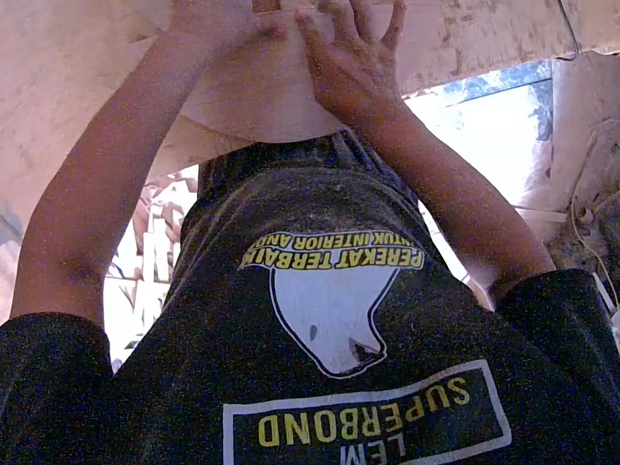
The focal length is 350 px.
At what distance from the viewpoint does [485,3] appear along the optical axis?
0.359 m

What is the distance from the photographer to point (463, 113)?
1.287 meters

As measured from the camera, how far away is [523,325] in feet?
0.898

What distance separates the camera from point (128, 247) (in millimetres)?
1427

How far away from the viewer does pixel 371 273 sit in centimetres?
23.1

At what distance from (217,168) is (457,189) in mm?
340

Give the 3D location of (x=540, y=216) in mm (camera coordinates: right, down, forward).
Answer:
(1260, -47, 1573)

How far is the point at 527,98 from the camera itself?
1.255m

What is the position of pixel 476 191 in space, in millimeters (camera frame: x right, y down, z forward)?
(171, -38, 322)

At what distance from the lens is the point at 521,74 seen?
1168mm

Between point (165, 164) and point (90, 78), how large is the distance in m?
0.166

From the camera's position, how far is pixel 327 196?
279 mm

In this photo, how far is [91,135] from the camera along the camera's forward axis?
0.746 ft

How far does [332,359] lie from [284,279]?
0.060 metres

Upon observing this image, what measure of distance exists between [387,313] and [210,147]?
340 millimetres

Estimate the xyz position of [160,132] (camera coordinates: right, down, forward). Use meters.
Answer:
(-0.126, -0.083, 0.263)
